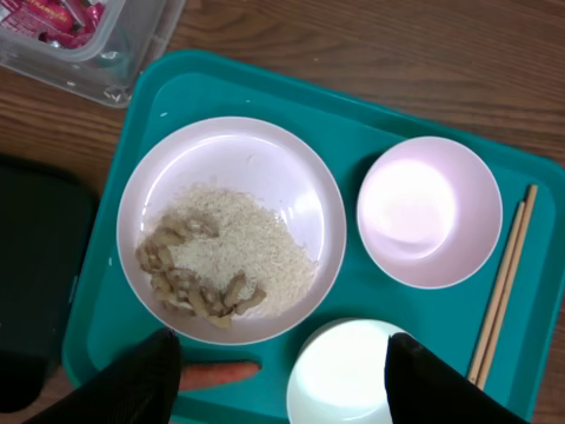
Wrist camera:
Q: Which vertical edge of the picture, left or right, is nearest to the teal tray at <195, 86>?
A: left
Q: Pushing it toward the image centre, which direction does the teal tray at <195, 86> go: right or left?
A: right
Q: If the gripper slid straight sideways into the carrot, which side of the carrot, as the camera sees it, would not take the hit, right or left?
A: left
